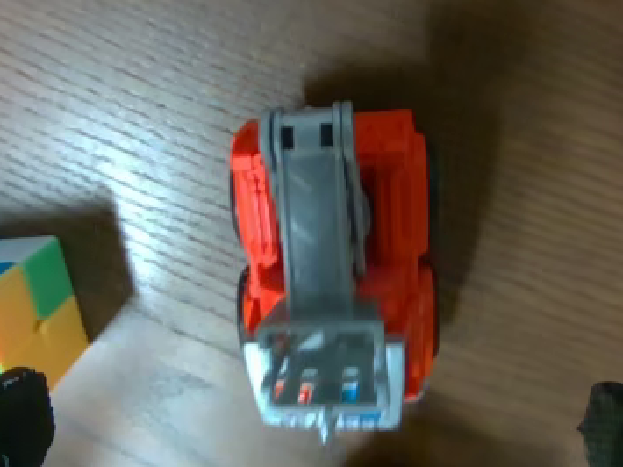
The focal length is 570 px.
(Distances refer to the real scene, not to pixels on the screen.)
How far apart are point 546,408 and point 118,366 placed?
6.73 inches

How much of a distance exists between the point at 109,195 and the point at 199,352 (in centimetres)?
7.1

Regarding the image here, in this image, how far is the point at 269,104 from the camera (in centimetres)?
18.9

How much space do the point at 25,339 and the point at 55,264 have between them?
3.1 centimetres

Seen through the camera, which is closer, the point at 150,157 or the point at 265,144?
the point at 265,144

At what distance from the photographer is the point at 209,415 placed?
24.0 centimetres

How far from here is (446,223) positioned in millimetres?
197

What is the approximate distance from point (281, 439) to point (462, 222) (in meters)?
0.119

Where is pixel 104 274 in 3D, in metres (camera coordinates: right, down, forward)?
(-0.080, 0.016, 0.221)

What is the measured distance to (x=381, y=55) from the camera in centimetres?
17.9

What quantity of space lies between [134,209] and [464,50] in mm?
128

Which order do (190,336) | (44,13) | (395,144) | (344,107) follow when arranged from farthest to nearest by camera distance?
1. (190,336)
2. (44,13)
3. (395,144)
4. (344,107)

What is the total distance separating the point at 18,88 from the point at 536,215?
185 millimetres

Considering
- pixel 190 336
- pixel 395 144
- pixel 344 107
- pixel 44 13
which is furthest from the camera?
pixel 190 336

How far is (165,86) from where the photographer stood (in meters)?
0.191

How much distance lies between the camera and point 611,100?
176 mm

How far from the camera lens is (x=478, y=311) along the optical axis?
0.684 ft

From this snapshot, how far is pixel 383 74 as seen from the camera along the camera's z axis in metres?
0.181

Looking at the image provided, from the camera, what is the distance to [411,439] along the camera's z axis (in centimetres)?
23.3

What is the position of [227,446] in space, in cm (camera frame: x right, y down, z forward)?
(-3.6, 9.0, 24.5)

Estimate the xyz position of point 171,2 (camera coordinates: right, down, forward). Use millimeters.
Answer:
(-45, -75, 181)

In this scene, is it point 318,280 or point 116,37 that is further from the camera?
point 116,37

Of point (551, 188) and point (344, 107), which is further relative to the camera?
point (551, 188)
